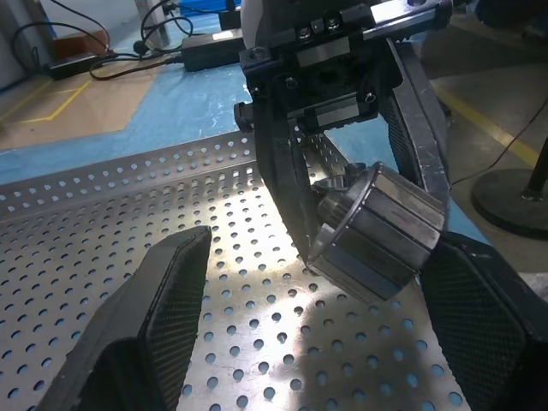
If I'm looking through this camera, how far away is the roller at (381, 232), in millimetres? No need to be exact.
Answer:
About 86 millimetres
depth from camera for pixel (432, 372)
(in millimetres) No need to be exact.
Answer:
About 164 millimetres
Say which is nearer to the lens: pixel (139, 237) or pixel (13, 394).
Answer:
Pixel (13, 394)
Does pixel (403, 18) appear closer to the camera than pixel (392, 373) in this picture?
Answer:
Yep
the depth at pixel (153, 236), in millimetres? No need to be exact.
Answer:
About 276 millimetres
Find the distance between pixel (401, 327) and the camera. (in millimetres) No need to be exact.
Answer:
About 184 millimetres
